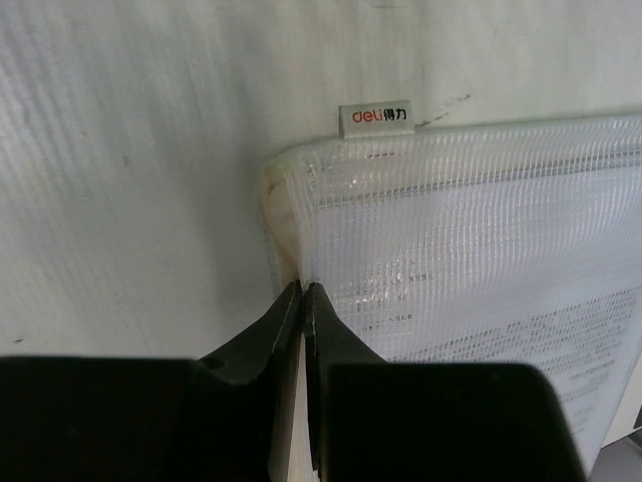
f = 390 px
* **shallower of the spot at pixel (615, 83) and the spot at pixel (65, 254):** the spot at pixel (65, 254)
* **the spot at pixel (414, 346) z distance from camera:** 0.183 metres
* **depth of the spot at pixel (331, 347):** 0.085 metres
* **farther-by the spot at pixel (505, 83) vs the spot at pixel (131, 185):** 0.025 metres
